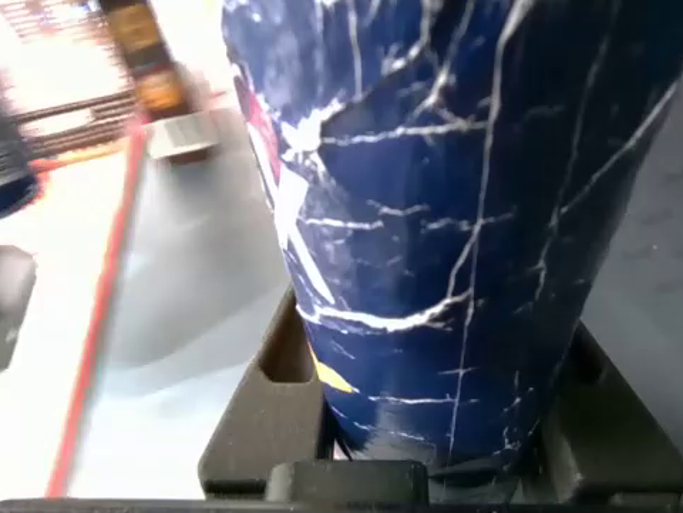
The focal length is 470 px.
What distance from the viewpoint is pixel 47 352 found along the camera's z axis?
0.419 metres

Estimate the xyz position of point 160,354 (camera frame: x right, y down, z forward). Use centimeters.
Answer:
(-9.4, 5.1, 25.1)

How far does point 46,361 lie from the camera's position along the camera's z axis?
16.19 inches

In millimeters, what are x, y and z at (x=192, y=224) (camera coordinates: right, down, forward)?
(-101, -22, 328)

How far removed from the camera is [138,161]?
1.272 ft

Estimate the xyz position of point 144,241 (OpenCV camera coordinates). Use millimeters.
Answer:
(-129, -10, 320)

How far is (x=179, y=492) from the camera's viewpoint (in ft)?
0.670

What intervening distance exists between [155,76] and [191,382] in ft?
0.676

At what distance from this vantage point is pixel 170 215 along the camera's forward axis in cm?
33.7

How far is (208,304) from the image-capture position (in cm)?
27.2

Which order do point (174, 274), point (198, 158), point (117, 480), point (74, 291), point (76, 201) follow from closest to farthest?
point (117, 480) < point (174, 274) < point (198, 158) < point (74, 291) < point (76, 201)

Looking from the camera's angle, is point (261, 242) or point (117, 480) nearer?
point (117, 480)

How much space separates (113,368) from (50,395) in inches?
7.16

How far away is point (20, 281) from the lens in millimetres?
469

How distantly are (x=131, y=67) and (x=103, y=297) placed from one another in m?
0.149

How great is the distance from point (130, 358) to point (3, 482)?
18.8cm

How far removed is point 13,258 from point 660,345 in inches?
21.62

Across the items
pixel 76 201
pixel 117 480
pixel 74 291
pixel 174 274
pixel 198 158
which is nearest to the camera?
pixel 117 480

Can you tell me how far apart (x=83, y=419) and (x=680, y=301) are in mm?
304

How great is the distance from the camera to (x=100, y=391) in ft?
0.788

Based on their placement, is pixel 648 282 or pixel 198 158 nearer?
pixel 648 282

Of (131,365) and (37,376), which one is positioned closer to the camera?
(131,365)

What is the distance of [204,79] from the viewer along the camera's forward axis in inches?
15.00
